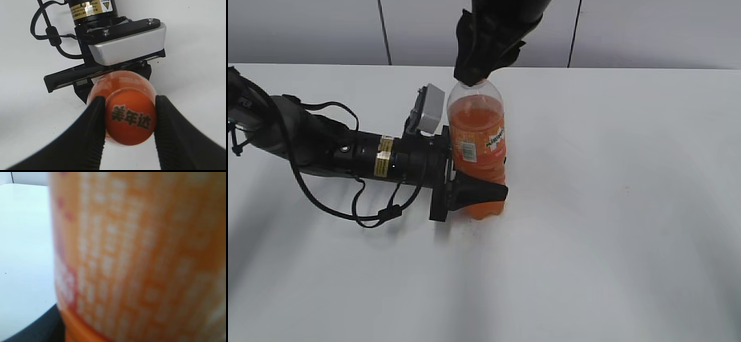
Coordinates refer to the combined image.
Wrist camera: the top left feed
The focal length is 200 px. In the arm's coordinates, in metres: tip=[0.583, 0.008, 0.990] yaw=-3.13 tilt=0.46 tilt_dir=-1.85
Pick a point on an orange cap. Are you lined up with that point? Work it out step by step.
Orange cap: pixel (130, 118)
Where the gripper would land: (131, 113)
Offset right in the picture ≈ -0.003 m
Offset up in the picture ≈ 0.000 m
Picture right, in the arm's axes = (cos(yaw), sin(yaw)) = (cos(-3.13), sin(-3.13)) = (-1.000, -0.012)
Picture up, in the arm's axes = (-sin(yaw), cos(yaw)) = (0.012, -1.000)
Move = offset right × picture right + offset up × picture up = -0.003 × (-1.000, -0.012) + 0.000 × (0.012, -1.000) = (0.003, 0.000) m
Goal = tip + move = (0.583, 0.008) + (0.003, 0.000) = (0.586, 0.008) m
Distance to move = √(0.003² + 0.000²) = 0.003 m
Lined up (within 0.02 m)? 0.003 < 0.02, so yes
